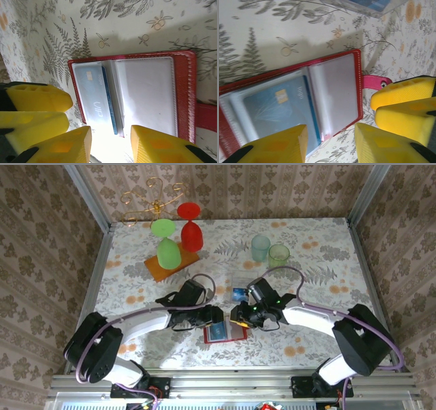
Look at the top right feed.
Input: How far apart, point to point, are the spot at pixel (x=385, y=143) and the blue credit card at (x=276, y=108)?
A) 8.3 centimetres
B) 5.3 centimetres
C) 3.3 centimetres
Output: A
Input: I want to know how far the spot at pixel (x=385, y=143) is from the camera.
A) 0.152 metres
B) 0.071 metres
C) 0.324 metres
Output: B
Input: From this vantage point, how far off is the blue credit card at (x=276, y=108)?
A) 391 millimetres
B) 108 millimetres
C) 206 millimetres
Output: B
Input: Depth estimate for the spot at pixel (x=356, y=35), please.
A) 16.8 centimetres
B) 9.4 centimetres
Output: A
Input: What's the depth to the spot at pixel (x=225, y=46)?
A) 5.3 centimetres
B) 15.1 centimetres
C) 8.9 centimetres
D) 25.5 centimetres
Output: C
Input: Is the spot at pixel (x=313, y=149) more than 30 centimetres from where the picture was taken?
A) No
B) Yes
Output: A
